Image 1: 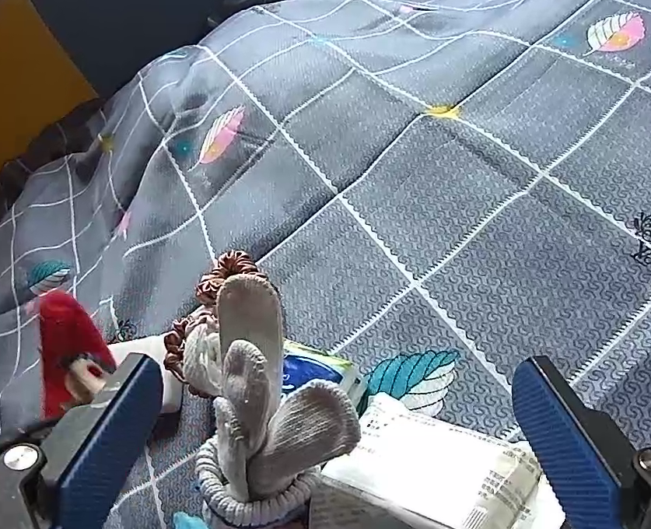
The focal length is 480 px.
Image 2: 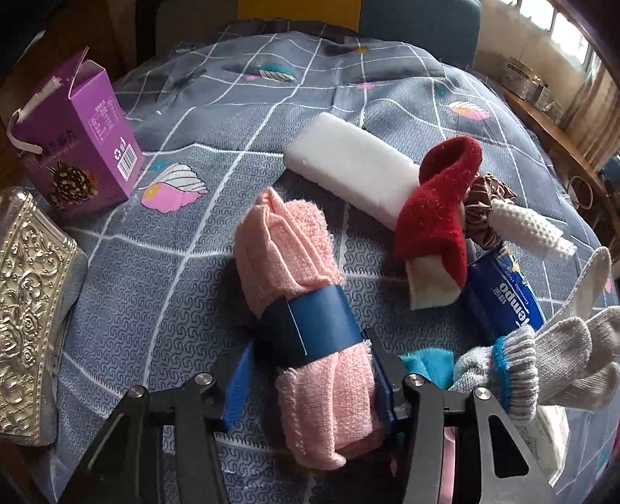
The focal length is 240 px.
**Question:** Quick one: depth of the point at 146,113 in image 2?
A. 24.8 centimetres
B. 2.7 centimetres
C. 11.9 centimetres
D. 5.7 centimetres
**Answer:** A

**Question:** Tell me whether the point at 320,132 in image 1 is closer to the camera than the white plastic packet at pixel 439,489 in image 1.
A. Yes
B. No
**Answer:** B

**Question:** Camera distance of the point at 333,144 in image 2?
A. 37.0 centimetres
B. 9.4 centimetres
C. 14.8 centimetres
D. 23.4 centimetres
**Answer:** C

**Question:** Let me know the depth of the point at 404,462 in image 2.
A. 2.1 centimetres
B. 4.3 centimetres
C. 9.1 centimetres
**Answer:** B

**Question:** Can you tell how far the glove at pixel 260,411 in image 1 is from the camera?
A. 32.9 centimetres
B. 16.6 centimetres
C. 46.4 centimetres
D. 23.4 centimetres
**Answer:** B

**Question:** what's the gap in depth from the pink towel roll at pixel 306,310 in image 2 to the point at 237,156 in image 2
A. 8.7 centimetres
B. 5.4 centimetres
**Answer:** A

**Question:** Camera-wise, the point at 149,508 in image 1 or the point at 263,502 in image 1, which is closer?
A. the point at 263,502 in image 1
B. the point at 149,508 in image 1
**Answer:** A

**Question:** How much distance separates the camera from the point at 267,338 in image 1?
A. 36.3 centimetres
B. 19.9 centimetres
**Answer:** B

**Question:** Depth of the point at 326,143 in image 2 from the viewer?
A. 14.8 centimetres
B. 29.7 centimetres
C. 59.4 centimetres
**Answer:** A

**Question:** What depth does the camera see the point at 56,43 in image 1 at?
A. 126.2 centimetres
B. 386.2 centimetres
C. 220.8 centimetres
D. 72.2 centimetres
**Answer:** D

